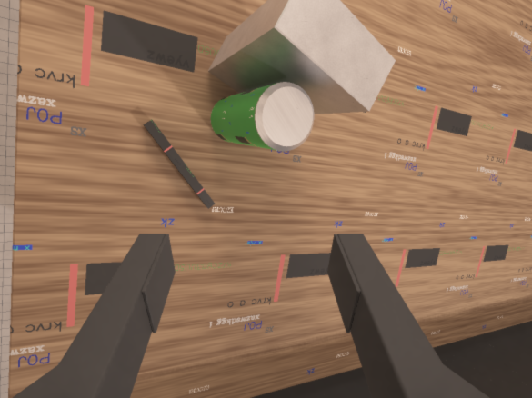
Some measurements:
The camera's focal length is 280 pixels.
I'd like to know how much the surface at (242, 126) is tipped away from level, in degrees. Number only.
90

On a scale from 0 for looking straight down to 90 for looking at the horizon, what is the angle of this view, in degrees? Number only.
30

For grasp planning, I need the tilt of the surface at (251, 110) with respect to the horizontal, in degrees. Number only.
89

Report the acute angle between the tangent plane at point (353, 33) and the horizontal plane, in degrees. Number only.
0

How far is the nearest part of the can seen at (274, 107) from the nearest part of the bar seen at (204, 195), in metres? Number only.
0.050

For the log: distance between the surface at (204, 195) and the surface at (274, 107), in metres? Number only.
0.152

